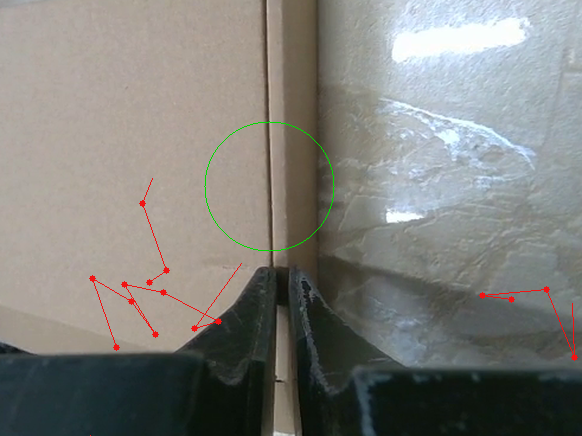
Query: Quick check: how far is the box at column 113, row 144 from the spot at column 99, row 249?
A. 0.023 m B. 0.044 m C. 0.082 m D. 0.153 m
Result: B.
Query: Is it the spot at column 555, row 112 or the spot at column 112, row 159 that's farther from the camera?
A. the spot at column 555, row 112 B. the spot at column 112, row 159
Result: B.
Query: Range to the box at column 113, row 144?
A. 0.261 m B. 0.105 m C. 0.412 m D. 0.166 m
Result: D.
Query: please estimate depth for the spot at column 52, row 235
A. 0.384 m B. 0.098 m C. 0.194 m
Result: C.
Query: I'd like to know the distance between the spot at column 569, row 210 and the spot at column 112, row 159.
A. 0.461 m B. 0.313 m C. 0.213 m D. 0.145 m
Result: D.
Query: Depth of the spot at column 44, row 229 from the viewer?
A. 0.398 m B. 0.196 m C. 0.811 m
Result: B.
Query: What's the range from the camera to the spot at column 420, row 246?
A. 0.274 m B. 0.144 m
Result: B.
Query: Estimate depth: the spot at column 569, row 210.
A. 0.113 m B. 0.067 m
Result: A.
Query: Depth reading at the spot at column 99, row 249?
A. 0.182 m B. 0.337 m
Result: A.
